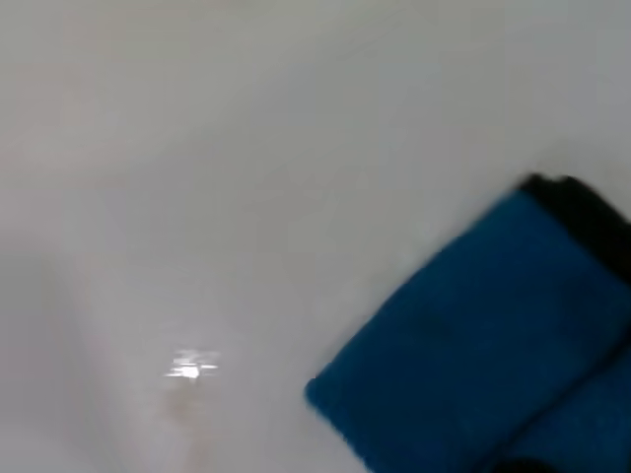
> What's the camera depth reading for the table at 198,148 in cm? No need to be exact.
20 cm
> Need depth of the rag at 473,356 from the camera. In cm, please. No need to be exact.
19 cm
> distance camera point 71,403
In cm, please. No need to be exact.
19 cm
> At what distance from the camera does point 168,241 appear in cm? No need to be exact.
20 cm
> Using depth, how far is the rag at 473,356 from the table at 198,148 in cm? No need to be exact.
11 cm
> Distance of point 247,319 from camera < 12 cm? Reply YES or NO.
NO
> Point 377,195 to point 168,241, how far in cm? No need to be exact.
7 cm
